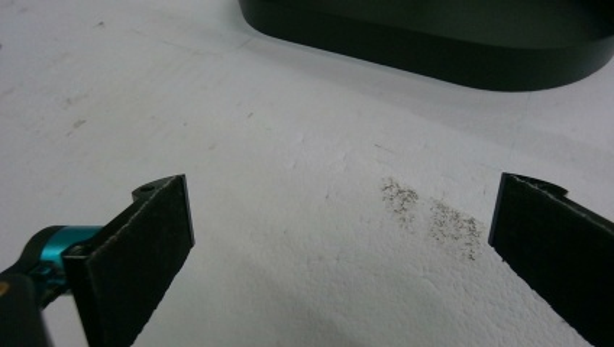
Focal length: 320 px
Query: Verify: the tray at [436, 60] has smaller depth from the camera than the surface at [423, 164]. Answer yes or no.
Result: No
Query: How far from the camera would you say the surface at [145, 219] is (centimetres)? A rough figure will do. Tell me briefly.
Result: About 7 cm from the camera.
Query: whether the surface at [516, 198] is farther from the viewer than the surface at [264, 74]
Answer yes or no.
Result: No
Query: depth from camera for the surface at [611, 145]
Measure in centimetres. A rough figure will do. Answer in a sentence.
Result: The depth is 16 cm.
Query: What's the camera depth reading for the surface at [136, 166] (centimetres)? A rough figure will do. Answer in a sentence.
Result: That's 19 cm.
